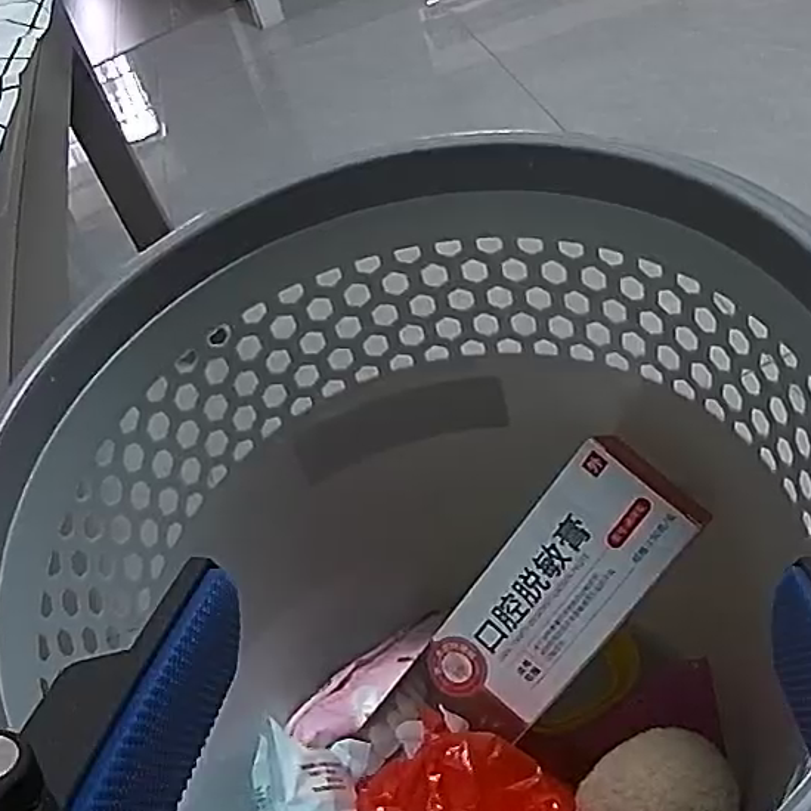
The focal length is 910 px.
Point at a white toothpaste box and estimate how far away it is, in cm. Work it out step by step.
Position in the image: (575, 573)
Endpoints: (503, 546), (609, 636)
Span in pixels = sqrt((609 - 503)**2 + (636 - 546)**2) = 139 px
Real span ~ 5.1 cm
Distance from the camera = focal length * real span / span in pixels = 910 * 5.1 / 139 = 33.4 cm
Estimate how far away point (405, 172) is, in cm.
29.3
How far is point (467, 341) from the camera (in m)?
0.338
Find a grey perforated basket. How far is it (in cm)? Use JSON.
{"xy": [439, 302], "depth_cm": 32.6}
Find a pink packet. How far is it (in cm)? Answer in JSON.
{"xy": [359, 686], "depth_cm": 37.6}
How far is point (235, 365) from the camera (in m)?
0.310
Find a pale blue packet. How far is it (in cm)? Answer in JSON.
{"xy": [291, 810], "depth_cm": 27.3}
